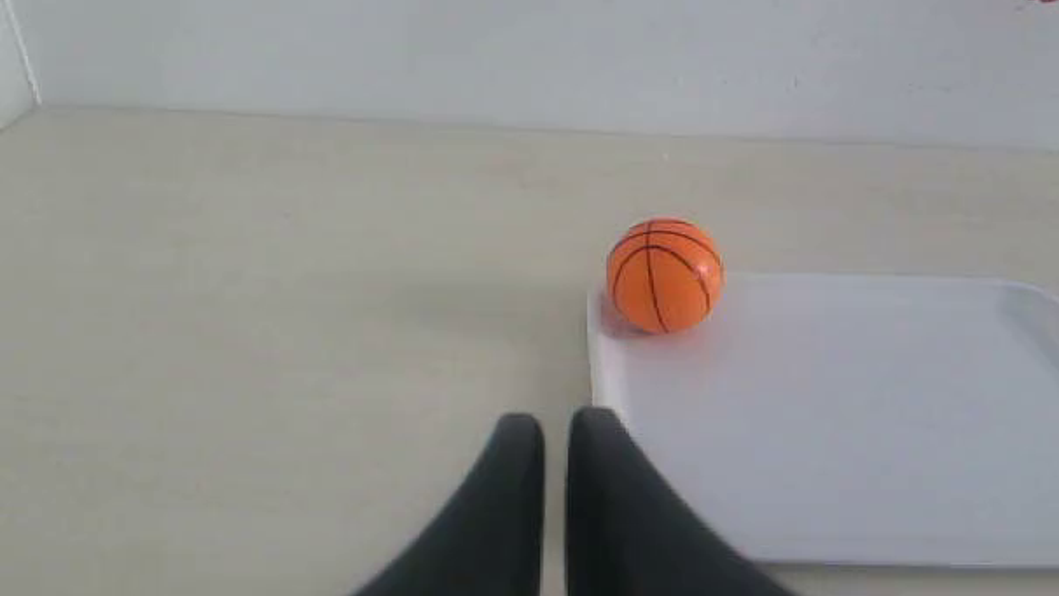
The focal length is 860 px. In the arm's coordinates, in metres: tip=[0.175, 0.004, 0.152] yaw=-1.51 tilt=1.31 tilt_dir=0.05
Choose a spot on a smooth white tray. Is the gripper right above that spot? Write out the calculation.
Smooth white tray: pixel (909, 462)
Where the gripper would land: below the image
Offset right in the image ≈ 0.162 m
Offset up in the image ≈ 0.187 m
Image right, in the arm's axes = (cos(yaw), sin(yaw)) = (cos(-1.51), sin(-1.51)) = (0.061, -0.998)
Image up, in the arm's axes = (-sin(yaw), cos(yaw)) = (0.998, 0.061)
Move = offset right × image right + offset up × image up = 0.162 × (0.061, -0.998) + 0.187 × (0.998, 0.061) = (0.197, -0.150) m
Target = tip + move = (0.175, 0.004) + (0.197, -0.150) = (0.372, -0.146) m
Distance to move = √(0.197² + (-0.150)²) = 0.248 m
Lined up (within 0.02 m)? 0.248 ≥ 0.02, so no
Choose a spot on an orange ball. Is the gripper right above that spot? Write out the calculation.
Orange ball: pixel (664, 273)
Where the gripper would land: below the image
Offset right in the image ≈ 0.057 m
Offset up in the image ≈ 0.266 m
Image right, in the arm's axes = (cos(yaw), sin(yaw)) = (cos(-1.51), sin(-1.51)) = (0.061, -0.998)
Image up, in the arm's axes = (-sin(yaw), cos(yaw)) = (0.998, 0.061)
Move = offset right × image right + offset up × image up = 0.057 × (0.061, -0.998) + 0.266 × (0.998, 0.061) = (0.269, -0.041) m
Target = tip + move = (0.175, 0.004) + (0.269, -0.041) = (0.444, -0.037) m
Distance to move = √(0.269² + (-0.041)²) = 0.272 m
Lined up (within 0.02 m)? 0.272 ≥ 0.02, so no
